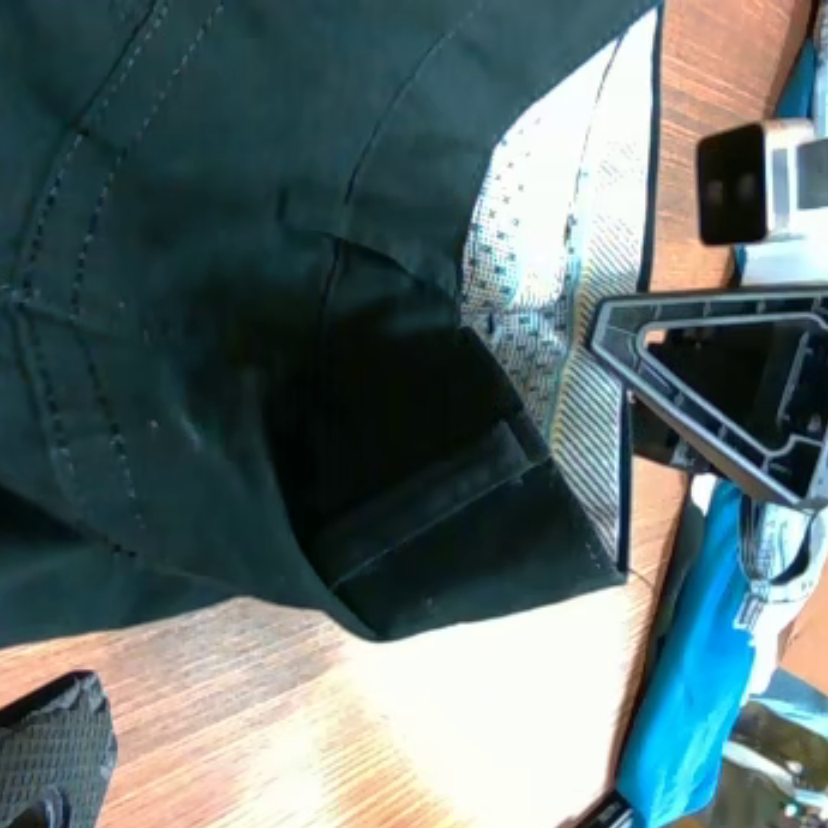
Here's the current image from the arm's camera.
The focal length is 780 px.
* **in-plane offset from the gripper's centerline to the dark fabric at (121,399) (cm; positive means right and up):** [-7.5, +0.9]
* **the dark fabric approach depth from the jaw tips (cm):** 7.3
